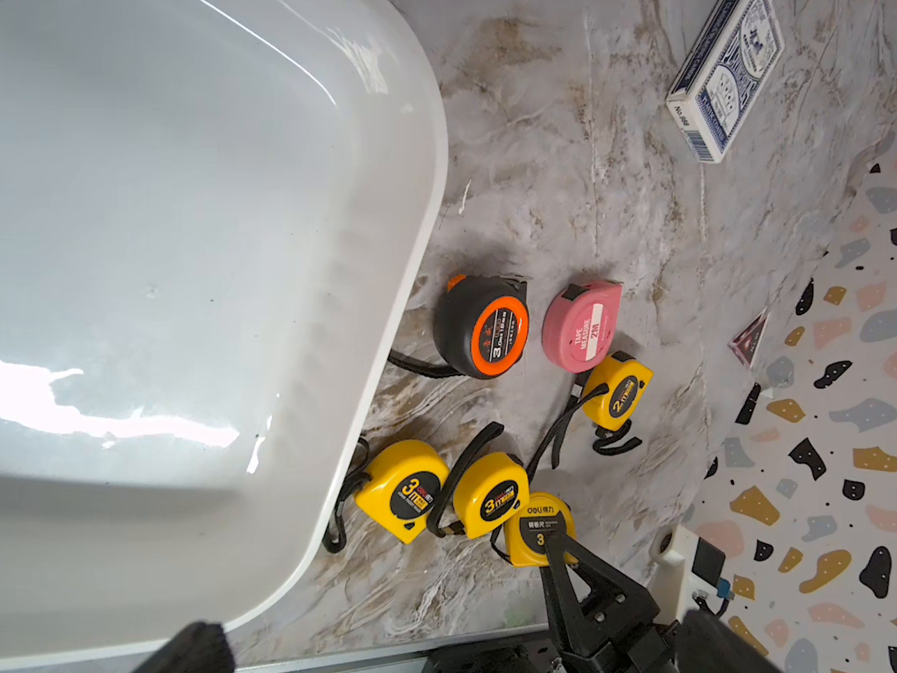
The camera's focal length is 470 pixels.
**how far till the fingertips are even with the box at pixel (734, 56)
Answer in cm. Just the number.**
31.1

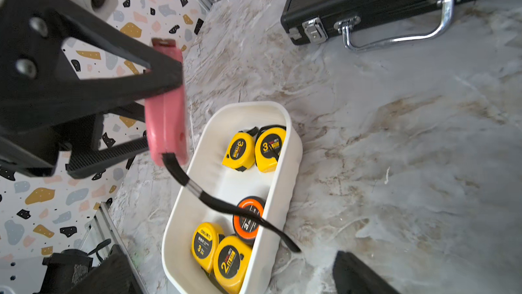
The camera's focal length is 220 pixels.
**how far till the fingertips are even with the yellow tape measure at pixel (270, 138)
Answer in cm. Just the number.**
21.9

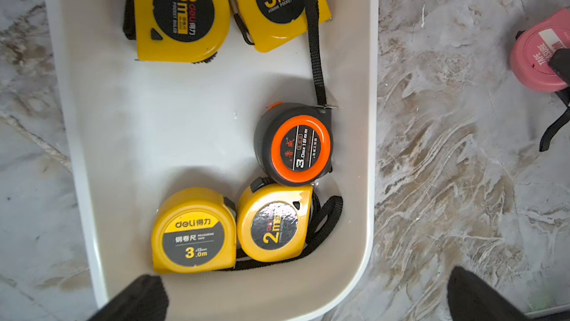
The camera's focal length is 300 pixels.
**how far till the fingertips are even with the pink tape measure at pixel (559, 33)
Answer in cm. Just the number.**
20.7

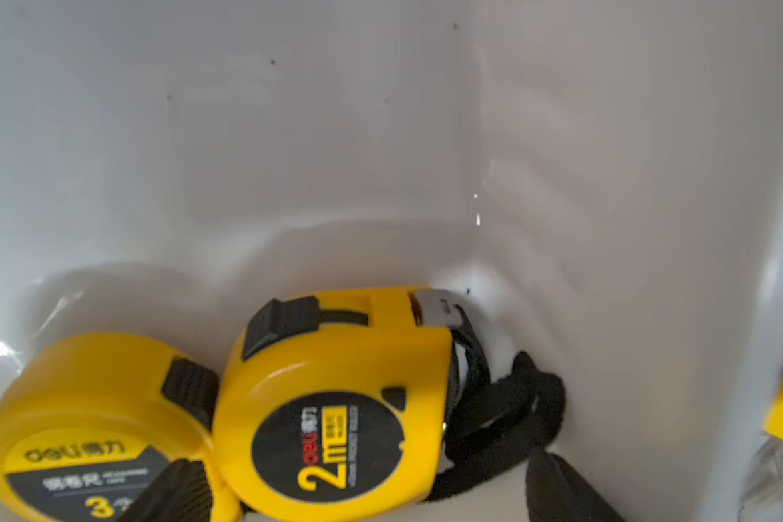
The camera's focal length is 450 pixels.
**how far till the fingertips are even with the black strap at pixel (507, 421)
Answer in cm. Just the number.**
1.1

